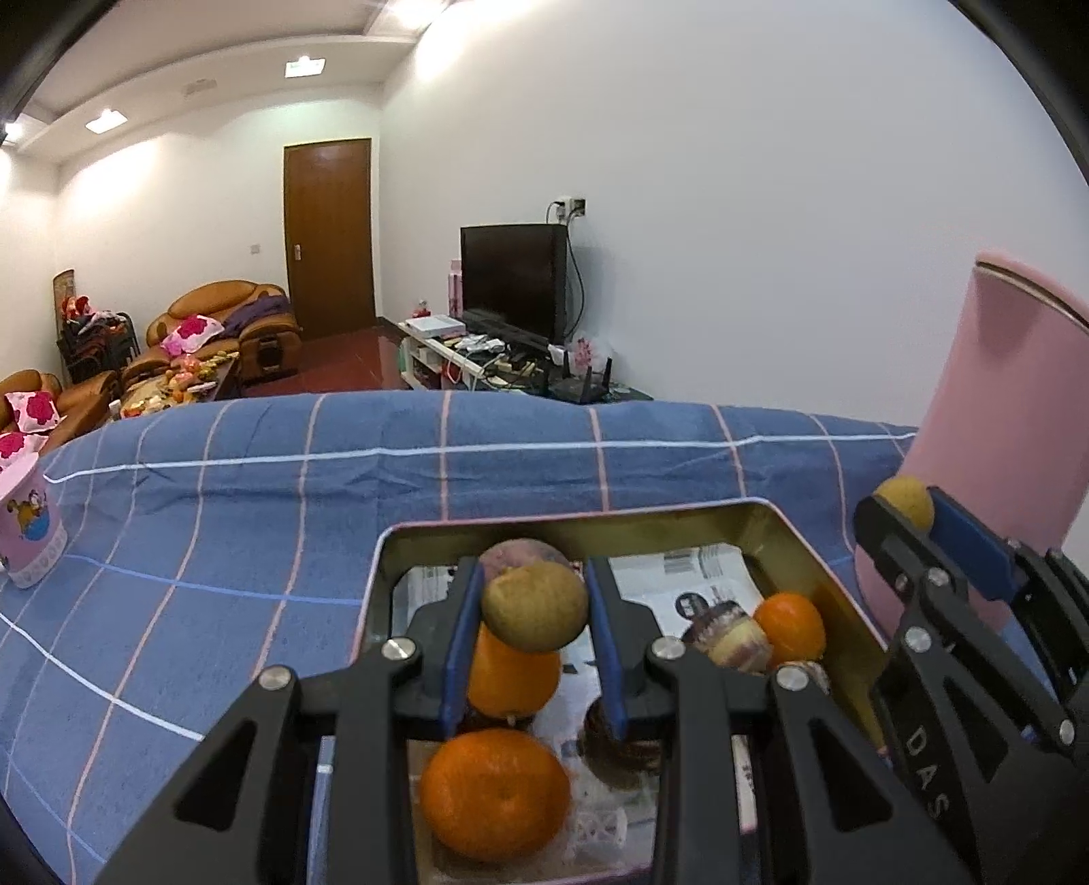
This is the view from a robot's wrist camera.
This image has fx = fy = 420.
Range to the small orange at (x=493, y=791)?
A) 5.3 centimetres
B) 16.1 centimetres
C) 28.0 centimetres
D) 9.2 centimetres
D
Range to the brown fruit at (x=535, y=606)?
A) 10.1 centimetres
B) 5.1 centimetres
A
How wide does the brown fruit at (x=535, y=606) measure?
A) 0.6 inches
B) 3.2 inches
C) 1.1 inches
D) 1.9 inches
C
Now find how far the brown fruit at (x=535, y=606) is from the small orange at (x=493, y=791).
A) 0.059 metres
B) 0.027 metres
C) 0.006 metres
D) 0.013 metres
A
